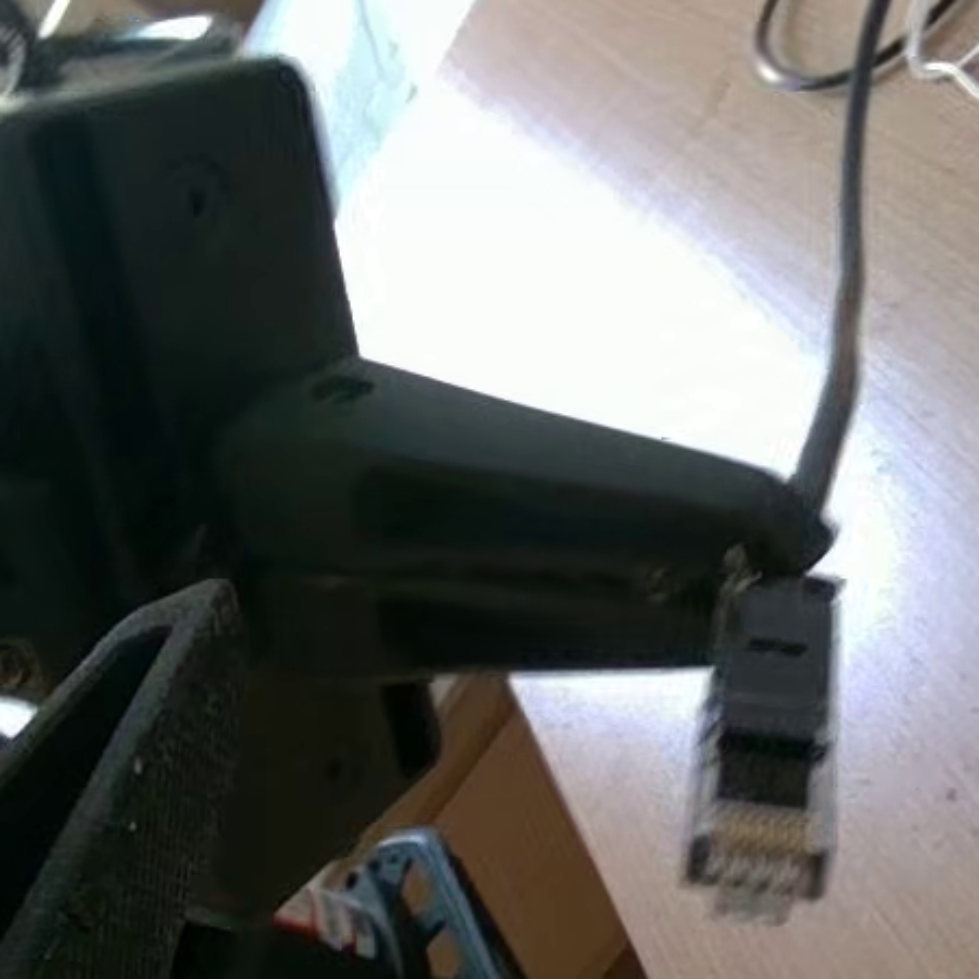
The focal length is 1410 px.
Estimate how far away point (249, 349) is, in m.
0.172
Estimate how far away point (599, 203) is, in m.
0.761
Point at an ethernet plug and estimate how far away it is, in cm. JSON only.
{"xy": [762, 792], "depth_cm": 12.2}
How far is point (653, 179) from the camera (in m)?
0.723
